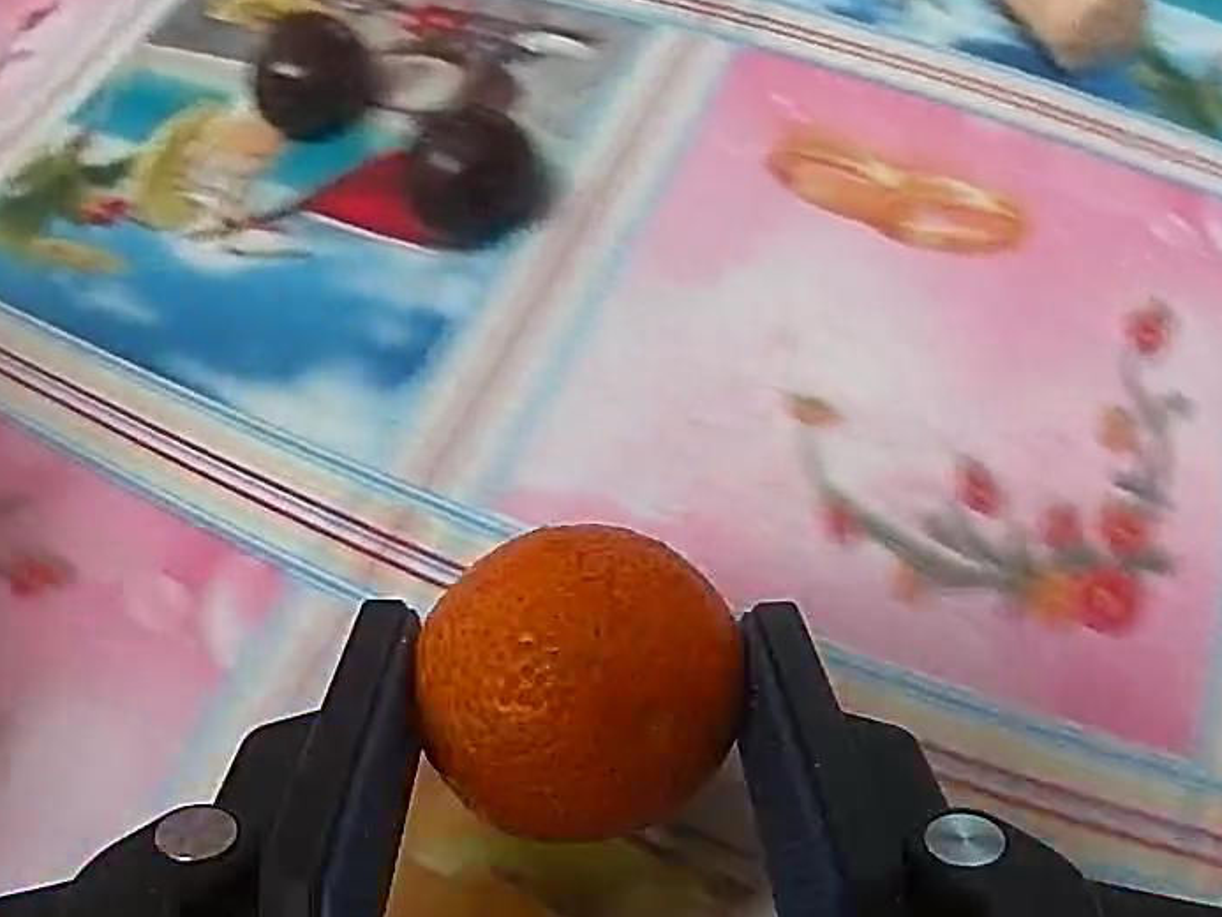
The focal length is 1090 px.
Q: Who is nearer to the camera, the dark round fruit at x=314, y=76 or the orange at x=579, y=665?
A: In the depth comparison of the dark round fruit at x=314, y=76 and the orange at x=579, y=665, the closer one is the orange.
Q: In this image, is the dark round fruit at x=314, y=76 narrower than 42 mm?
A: Yes
